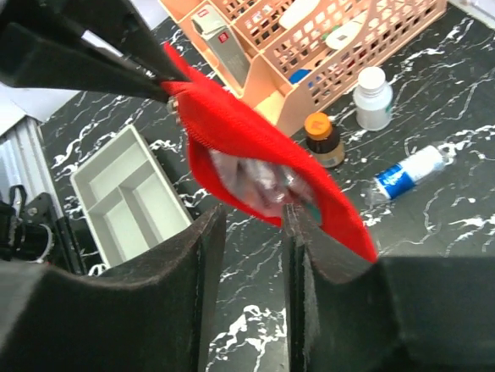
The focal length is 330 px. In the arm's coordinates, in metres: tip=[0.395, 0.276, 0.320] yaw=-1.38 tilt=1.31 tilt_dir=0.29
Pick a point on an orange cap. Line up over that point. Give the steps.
Orange cap: pixel (318, 128)
Where the gripper would land: (339, 276)
Offset right in the picture ≈ 0.004 m
Offset up in the picture ≈ 0.151 m
Picture right, in the arm's axes = (cos(yaw), sin(yaw)) = (cos(-1.38), sin(-1.38)) = (0.190, -0.982)
Picture up, in the arm's axes = (-sin(yaw), cos(yaw)) = (0.982, 0.190)
Move = offset right × picture right + offset up × picture up = 0.004 × (0.190, -0.982) + 0.151 × (0.982, 0.190) = (0.149, 0.025) m
New position = tip + move = (0.395, 0.276) + (0.149, 0.025) = (0.544, 0.301) m
Length of the move = √(0.149² + 0.025²) = 0.151 m
Lined up before the move (within 0.02 m)? 0.151 ≥ 0.02, so no
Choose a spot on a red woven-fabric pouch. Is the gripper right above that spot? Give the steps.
Red woven-fabric pouch: pixel (218, 122)
Where the gripper would land: (339, 276)
Offset right in the picture ≈ -0.014 m
Offset up in the picture ≈ 0.041 m
Picture right, in the arm's axes = (cos(yaw), sin(yaw)) = (cos(-1.38), sin(-1.38)) = (0.190, -0.982)
Picture up, in the arm's axes = (-sin(yaw), cos(yaw)) = (0.982, 0.190)
Move = offset right × picture right + offset up × picture up = -0.014 × (0.190, -0.982) + 0.041 × (0.982, 0.190) = (0.038, 0.022) m
New position = tip + move = (0.395, 0.276) + (0.038, 0.022) = (0.433, 0.298) m
Length of the move = √(0.038² + 0.022²) = 0.044 m
Lined up (within 0.02 m)? 0.044 ≥ 0.02, so no
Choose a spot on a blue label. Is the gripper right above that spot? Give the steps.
Blue label: pixel (395, 180)
Where the gripper would land: (339, 276)
Offset right in the picture ≈ 0.081 m
Offset up in the picture ≈ 0.103 m
Picture right, in the arm's axes = (cos(yaw), sin(yaw)) = (cos(-1.38), sin(-1.38)) = (0.190, -0.982)
Picture up, in the arm's axes = (-sin(yaw), cos(yaw)) = (0.982, 0.190)
Move = offset right × picture right + offset up × picture up = 0.081 × (0.190, -0.982) + 0.103 × (0.982, 0.190) = (0.117, -0.060) m
New position = tip + move = (0.395, 0.276) + (0.117, -0.060) = (0.512, 0.216) m
Length of the move = √(0.117² + (-0.060)²) = 0.131 m
Lined up (within 0.02 m)? 0.131 ≥ 0.02, so no
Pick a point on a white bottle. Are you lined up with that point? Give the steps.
White bottle: pixel (373, 94)
Where the gripper would land: (339, 276)
Offset right in the picture ≈ 0.069 m
Offset up in the picture ≈ 0.190 m
Picture right, in the arm's axes = (cos(yaw), sin(yaw)) = (cos(-1.38), sin(-1.38)) = (0.190, -0.982)
Picture up, in the arm's axes = (-sin(yaw), cos(yaw)) = (0.982, 0.190)
Move = offset right × picture right + offset up × picture up = 0.069 × (0.190, -0.982) + 0.190 × (0.982, 0.190) = (0.200, -0.032) m
New position = tip + move = (0.395, 0.276) + (0.200, -0.032) = (0.595, 0.244) m
Length of the move = √(0.200² + (-0.032)²) = 0.203 m
Lined up (within 0.02 m)? 0.203 ≥ 0.02, so no
